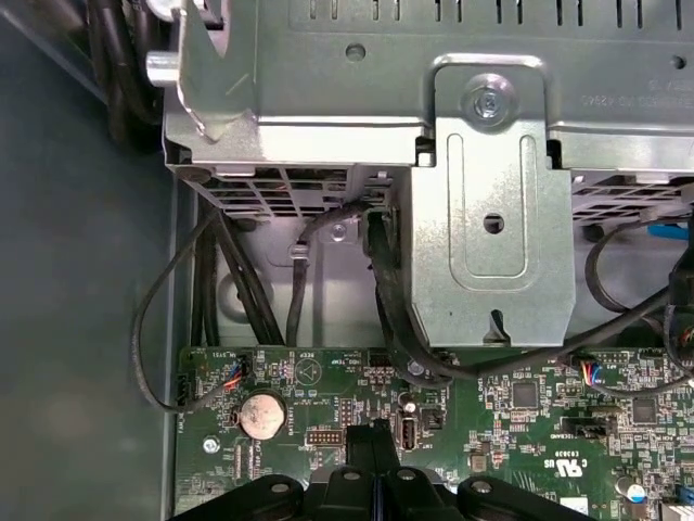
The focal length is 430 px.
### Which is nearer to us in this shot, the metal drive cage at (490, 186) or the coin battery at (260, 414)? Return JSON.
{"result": "metal drive cage"}

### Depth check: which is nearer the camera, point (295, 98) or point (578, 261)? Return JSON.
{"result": "point (295, 98)"}

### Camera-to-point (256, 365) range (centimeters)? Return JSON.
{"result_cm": 20.1}

